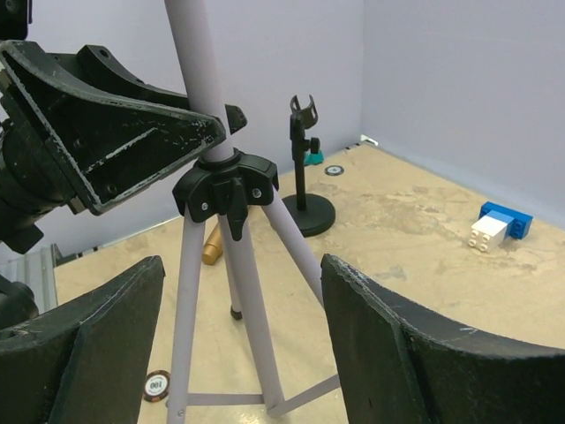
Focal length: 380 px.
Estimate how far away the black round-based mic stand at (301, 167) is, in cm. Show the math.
Actual span ~ 21.9 cm
Edge pixels: (290, 101), (314, 235)
Span in pixels = sqrt((314 - 290)**2 + (235 - 101)**2) = 136 px
Depth = focal length * actual span / span in pixels = 380 * 21.9 / 136 = 61.2 cm
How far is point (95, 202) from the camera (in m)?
0.21
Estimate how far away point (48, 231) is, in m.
0.71
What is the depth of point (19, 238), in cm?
28.1
